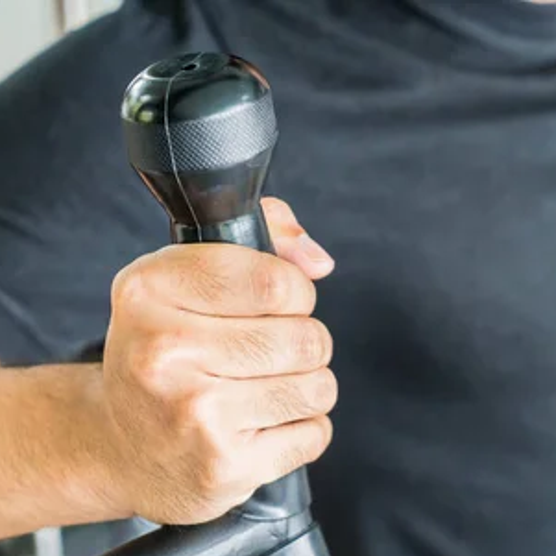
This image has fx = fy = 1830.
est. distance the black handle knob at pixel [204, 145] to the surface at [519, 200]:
38 cm
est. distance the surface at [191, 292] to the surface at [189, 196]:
5 cm
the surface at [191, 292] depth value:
68 cm
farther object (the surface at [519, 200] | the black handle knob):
the surface at [519, 200]
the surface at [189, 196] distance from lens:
63 cm
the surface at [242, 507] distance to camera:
71 cm
